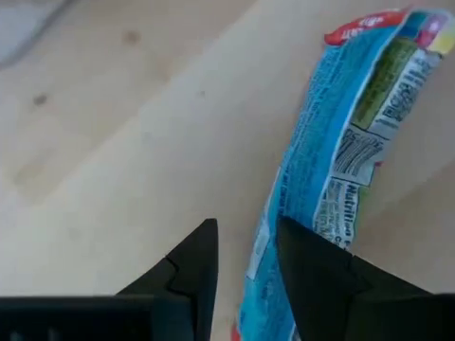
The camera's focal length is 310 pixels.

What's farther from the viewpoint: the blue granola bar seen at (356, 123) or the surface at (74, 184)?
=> surface at (74, 184)
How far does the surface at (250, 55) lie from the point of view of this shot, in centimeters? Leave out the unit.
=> 11.9
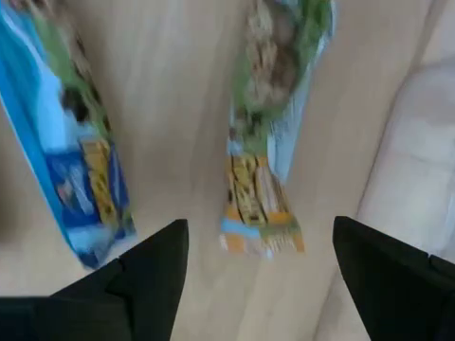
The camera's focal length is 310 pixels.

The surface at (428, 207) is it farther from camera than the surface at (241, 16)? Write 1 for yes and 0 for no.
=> 1
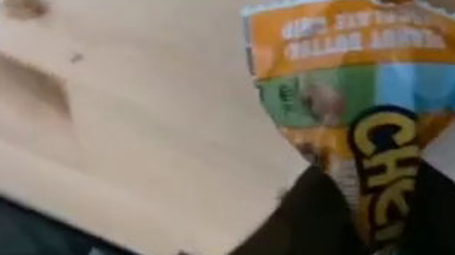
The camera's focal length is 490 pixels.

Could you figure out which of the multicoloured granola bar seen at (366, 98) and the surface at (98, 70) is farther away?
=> surface at (98, 70)
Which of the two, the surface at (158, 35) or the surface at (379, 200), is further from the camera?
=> surface at (158, 35)
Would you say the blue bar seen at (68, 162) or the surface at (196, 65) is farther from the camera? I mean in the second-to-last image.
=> surface at (196, 65)
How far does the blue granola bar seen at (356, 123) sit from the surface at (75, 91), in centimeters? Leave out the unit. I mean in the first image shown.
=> 11.0
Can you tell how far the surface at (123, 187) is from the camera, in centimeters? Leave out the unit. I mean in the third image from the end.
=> 12.8
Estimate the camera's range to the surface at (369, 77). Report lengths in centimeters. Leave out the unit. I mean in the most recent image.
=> 6.9
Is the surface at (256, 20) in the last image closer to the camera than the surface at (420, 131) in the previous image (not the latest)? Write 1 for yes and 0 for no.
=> 1
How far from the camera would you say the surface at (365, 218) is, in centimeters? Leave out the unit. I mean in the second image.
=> 16.6
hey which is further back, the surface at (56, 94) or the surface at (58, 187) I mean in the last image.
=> surface at (58, 187)
